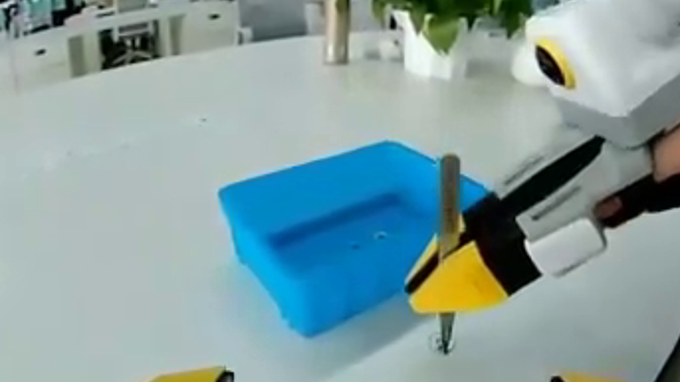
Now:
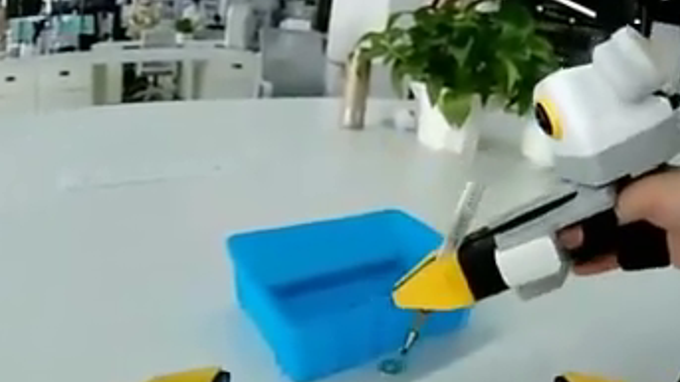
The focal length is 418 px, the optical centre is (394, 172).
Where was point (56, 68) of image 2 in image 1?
[32, 48]
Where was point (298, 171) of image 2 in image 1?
[285, 112]
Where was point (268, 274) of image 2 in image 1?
[265, 223]
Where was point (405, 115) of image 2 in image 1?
[390, 45]
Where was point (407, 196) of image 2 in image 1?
[400, 127]
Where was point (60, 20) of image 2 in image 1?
[30, 2]
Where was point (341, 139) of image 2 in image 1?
[327, 76]
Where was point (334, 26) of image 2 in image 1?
out of view
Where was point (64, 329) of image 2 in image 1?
[64, 313]
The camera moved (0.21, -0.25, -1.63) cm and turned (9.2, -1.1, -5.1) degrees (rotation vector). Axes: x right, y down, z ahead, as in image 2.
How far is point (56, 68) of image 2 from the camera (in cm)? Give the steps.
Match in image 1: (32, 48)
Lens distortion: too large to triangulate
Depth ≈ 176.6 cm
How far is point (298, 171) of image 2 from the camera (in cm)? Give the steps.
Match in image 1: (285, 112)
Lens distortion: small
Corrected for the turn = (285, 112) rotated by (-9.2, 1.1, 5.1) degrees = (297, 171)
Disparity in x = 297 - 298 = -1 px, too small to triangulate
Depth ≈ 61.6 cm
